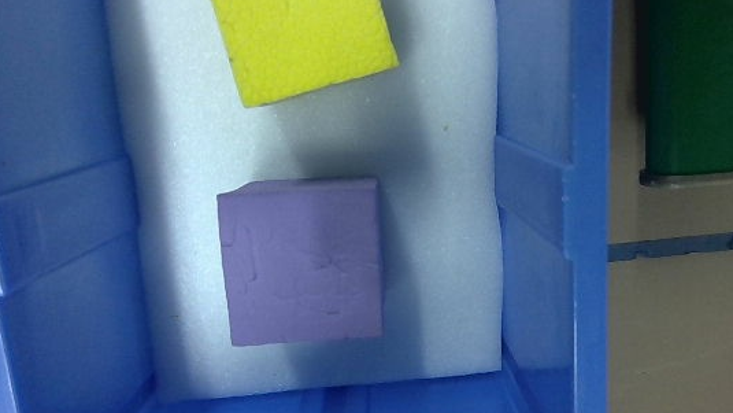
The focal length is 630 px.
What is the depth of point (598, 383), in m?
0.214
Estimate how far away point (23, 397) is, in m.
0.207
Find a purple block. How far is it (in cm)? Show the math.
Pixel: (300, 242)
Opposite edges: (223, 265), (379, 257)
Apparent size = √((379 - 223)² + (265 - 257)²) = 156 px
True size ≈ 6.0 cm
Depth = focal length · true size / apparent size = 630 · 6.0 / 156 = 24.2 cm
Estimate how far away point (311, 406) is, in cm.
31.0
